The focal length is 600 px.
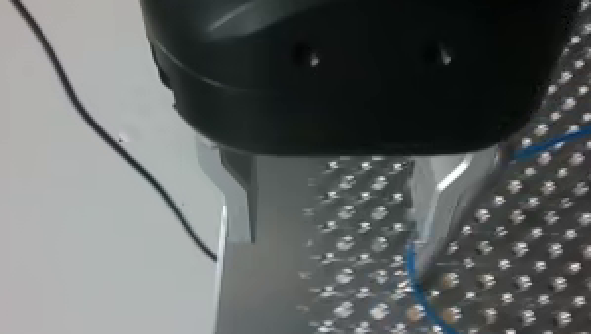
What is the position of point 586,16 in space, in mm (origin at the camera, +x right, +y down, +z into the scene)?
(201, -103, 426)

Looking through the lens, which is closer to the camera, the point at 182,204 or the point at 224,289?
the point at 224,289

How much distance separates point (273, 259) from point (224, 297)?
0.118 feet

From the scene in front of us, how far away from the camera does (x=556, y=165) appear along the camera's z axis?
37.5cm

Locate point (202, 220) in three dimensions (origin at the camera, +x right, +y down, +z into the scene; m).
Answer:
(-0.057, 0.033, 0.366)

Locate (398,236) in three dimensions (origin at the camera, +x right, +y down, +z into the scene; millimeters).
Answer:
(61, 41, 355)

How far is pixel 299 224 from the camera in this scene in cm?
35.9

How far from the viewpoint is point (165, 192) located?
0.38 m

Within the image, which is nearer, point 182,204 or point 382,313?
point 382,313

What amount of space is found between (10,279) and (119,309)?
2.69 inches

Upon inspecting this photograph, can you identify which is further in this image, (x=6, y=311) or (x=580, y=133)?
(x=580, y=133)

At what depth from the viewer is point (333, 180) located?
371mm

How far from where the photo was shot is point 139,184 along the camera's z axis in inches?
14.89

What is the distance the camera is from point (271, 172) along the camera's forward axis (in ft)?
1.23

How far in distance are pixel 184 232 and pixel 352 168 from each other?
11.1 cm

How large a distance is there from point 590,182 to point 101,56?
0.33 m

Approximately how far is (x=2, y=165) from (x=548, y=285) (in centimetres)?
34.1

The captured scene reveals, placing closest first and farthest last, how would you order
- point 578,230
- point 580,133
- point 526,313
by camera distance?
point 526,313, point 578,230, point 580,133

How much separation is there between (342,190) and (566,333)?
14.8cm

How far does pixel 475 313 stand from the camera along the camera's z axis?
0.33 metres

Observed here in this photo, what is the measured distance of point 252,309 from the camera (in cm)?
33.5

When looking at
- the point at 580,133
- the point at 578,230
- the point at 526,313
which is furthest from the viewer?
the point at 580,133

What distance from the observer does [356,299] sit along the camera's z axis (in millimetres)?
338
